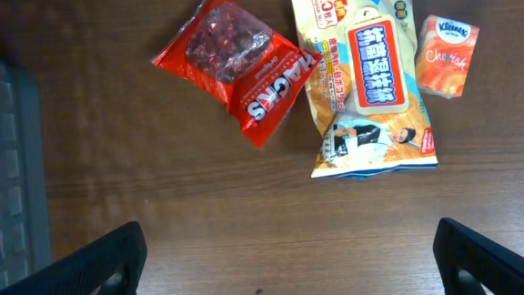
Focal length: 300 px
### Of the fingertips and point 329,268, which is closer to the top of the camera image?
The fingertips.

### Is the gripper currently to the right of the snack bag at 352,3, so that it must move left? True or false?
False.

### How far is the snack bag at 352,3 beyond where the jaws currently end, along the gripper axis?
Approximately 0.253 meters.

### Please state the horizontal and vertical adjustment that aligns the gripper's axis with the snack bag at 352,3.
Right by 0.062 meters and up by 0.058 meters.

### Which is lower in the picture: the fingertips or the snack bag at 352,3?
The fingertips.

